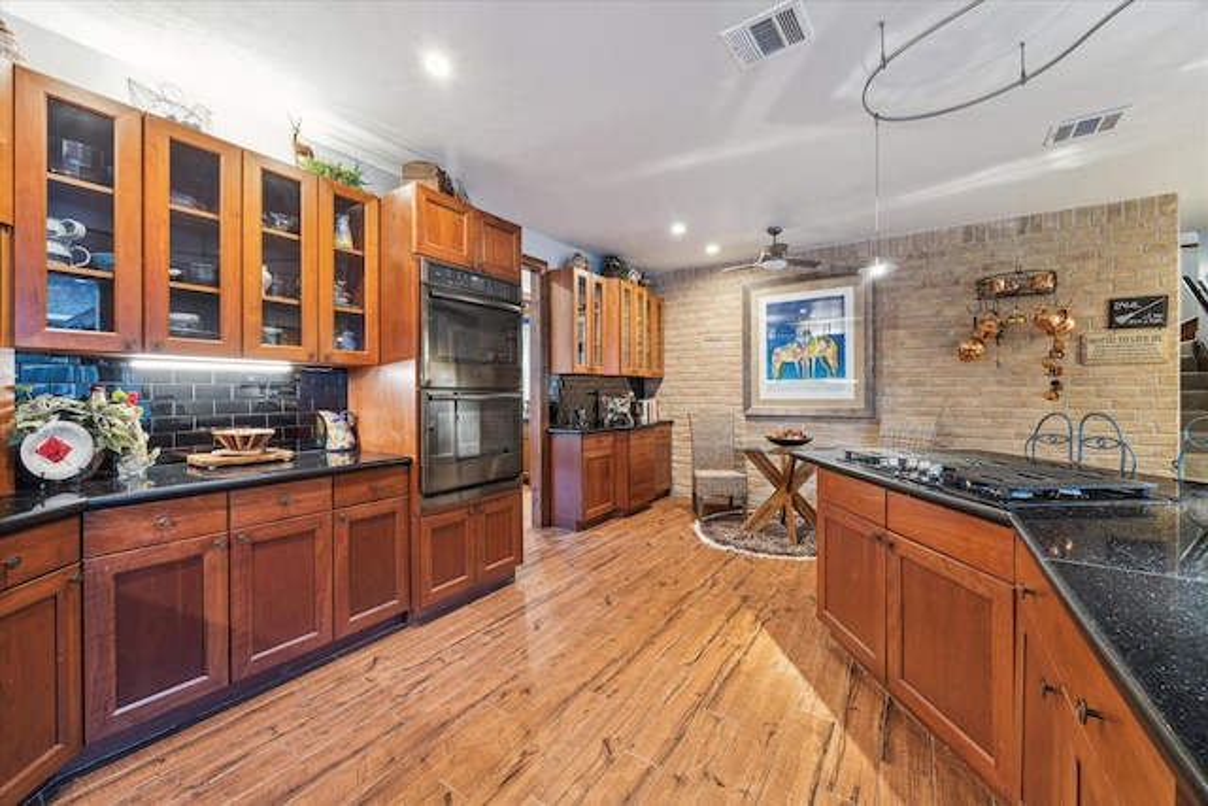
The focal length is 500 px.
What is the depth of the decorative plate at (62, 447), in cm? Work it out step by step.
Opposite edges: (19, 450), (95, 450)
Real size ~ 27.8 cm
Apparent size = 95 - 19 = 76 px
Distance from the camera = focal length * real size / apparent size = 500 * 27.8 / 76 = 182.9 cm
